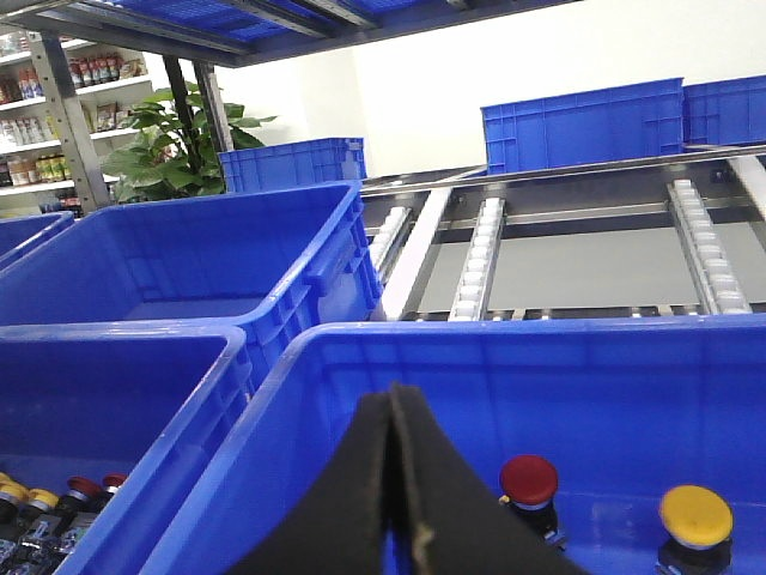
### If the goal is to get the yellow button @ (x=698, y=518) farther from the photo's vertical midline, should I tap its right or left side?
Left.

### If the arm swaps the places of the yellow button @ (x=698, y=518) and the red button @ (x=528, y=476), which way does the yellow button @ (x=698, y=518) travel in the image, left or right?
Left.

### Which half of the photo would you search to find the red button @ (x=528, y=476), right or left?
Right.

